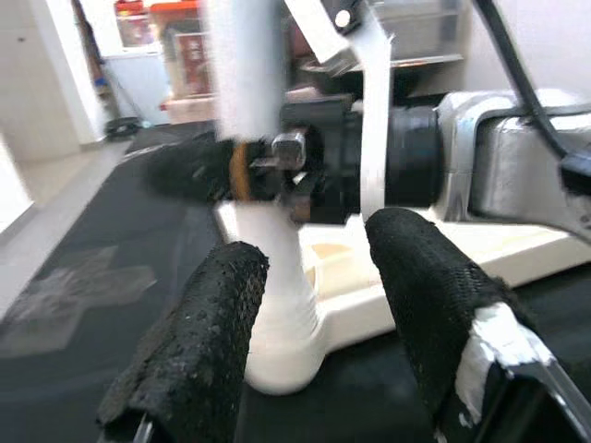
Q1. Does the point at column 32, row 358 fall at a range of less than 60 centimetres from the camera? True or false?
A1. True

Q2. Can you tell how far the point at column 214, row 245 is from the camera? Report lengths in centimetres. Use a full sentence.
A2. From the lens, the point at column 214, row 245 is about 37.9 centimetres away.

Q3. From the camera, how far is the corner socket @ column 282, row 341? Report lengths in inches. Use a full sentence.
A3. Measured from the camera, the corner socket @ column 282, row 341 is 8.4 inches away.

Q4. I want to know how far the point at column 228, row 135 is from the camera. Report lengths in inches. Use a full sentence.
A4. The point at column 228, row 135 lies at roughly 6.8 inches from the camera.

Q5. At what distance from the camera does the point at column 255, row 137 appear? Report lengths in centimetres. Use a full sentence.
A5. The depth of the point at column 255, row 137 is 16.8 centimetres.

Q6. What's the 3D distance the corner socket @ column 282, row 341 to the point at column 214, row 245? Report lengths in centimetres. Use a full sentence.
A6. The real-world distance between the corner socket @ column 282, row 341 and the point at column 214, row 245 is approximately 18.8 centimetres.

